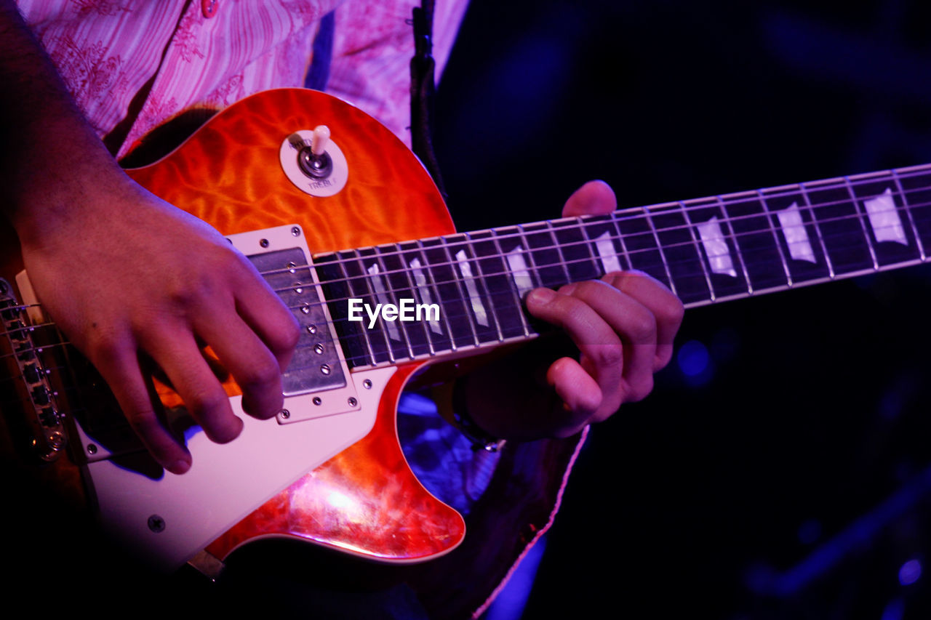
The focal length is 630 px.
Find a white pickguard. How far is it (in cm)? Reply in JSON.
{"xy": [225, 476], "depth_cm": 30.2}
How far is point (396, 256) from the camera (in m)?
0.340
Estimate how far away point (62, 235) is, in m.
0.256
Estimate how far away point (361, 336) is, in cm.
32.7
